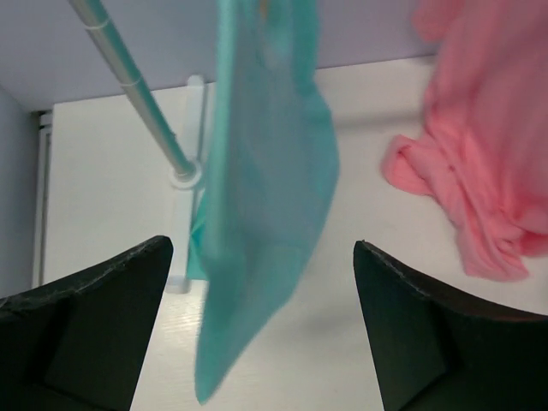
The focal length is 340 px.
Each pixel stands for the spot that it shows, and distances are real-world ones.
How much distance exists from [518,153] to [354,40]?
12.32 inches

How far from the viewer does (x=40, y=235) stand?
546 mm

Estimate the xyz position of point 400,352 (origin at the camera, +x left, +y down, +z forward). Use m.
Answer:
(-0.035, 0.040, 0.094)

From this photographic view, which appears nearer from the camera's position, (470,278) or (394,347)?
(394,347)

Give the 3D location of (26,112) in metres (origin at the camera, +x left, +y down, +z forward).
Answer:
(0.456, -0.177, 0.613)

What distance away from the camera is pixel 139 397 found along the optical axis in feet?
1.531

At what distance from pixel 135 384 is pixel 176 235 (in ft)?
1.353

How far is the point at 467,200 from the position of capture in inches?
19.96

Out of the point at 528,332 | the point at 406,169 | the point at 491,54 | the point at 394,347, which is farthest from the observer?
the point at 406,169

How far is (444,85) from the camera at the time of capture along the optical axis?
52.6 centimetres

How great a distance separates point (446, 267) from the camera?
1.692 feet

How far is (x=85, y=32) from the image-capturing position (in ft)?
1.590

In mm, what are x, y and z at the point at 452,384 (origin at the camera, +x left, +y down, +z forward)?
(-37, 36, 69)

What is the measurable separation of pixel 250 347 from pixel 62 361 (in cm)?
44.1

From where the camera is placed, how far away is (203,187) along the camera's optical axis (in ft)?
1.837

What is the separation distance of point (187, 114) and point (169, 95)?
6.4cm

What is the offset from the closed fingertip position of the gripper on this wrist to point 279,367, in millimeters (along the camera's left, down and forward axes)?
(-14, 210, 327)

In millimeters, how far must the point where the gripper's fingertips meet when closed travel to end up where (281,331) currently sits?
379

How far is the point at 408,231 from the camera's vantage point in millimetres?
533

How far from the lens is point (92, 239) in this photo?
1.744ft

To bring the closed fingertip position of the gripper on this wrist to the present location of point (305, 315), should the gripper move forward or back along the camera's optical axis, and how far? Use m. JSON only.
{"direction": "forward", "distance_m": 0.348}

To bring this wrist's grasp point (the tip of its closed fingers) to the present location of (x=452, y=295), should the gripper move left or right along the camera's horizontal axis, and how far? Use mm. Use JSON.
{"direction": "right", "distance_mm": 51}

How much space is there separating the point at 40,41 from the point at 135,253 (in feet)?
1.768

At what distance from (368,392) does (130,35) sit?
624 millimetres

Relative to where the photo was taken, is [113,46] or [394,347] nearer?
[394,347]

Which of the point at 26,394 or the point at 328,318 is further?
the point at 328,318

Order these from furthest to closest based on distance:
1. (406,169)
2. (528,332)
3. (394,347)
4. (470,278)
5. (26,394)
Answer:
1. (406,169)
2. (470,278)
3. (394,347)
4. (26,394)
5. (528,332)
